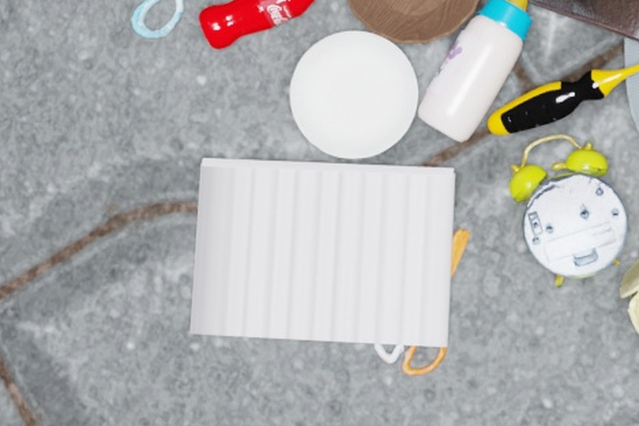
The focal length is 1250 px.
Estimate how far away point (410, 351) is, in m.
1.012
